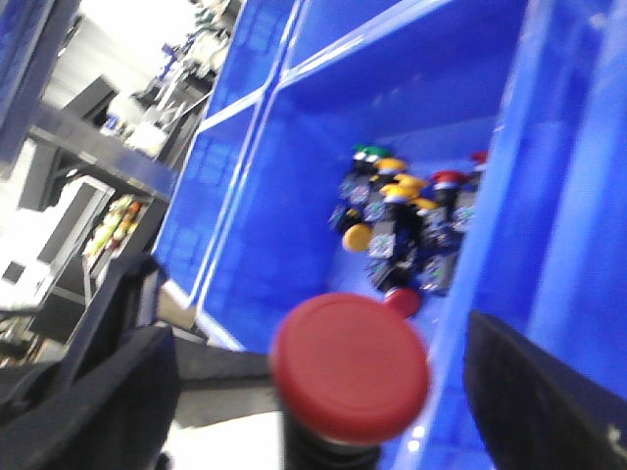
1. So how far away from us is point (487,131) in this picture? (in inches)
19.6 in
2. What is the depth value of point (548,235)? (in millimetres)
242 mm
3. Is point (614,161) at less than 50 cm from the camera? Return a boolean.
true
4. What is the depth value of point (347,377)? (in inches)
4.0 in
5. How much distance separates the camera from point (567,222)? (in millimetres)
204 mm
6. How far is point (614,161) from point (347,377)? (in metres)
0.161 m
